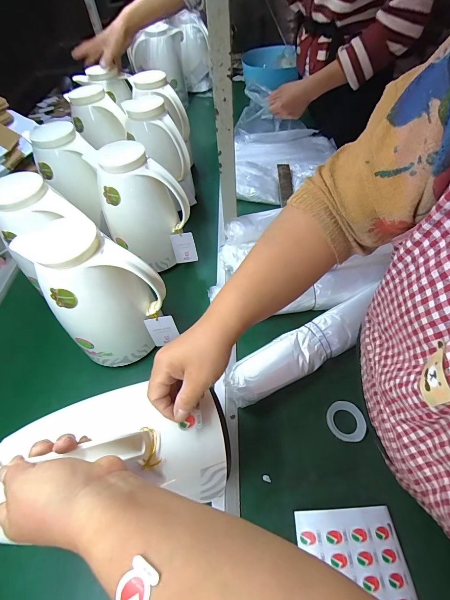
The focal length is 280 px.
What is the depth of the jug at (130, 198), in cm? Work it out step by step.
Opposite edges: (121, 140), (165, 270)
Real size ≈ 28.8 cm
Apparent size = √((165 − 121)² + (270 − 140)²) = 137 px
Distance from the camera = focal length × real size / apparent size = 280 × 28.8 / 137 = 58.9 cm
